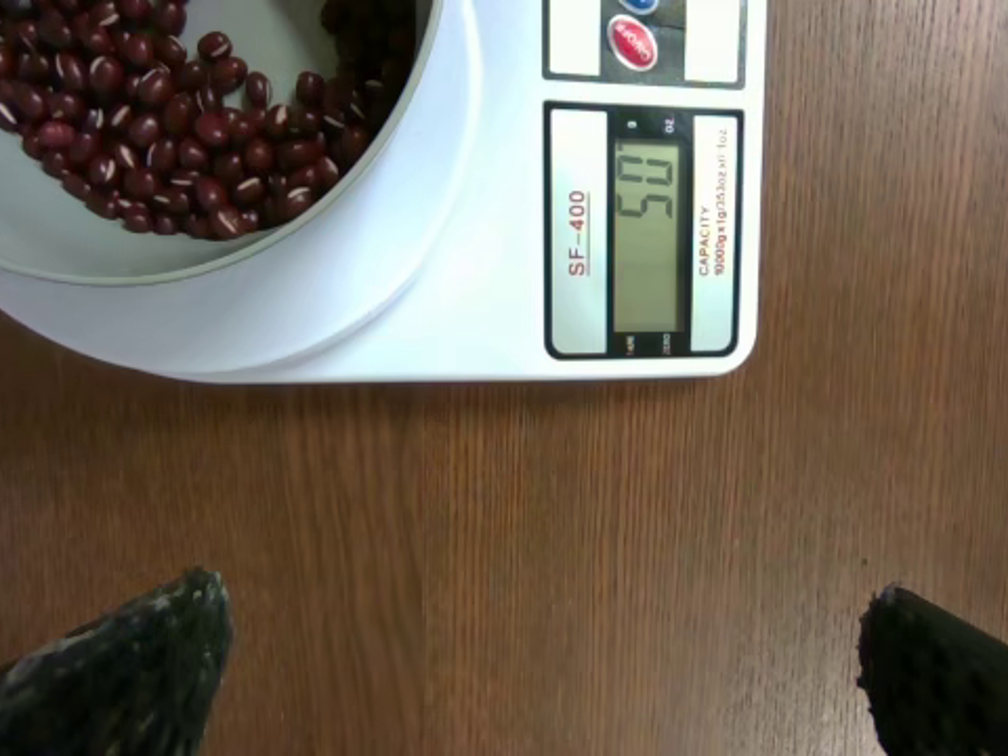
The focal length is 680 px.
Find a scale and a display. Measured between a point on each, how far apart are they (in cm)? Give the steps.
Scale: at (530, 250), depth ≈ 18.4 cm
Display: at (647, 202), depth ≈ 18.8 cm
Gap across the image ≈ 3.5 cm
Depth gap = 18.8 - 18.4 = 0.4 cm
Straight-line distance = √(gap across the image² + depth gap²) = √(3.5² + 0.4²) = 3.5 cm
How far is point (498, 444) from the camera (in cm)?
21.3
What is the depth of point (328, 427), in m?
0.21
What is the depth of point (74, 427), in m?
0.21
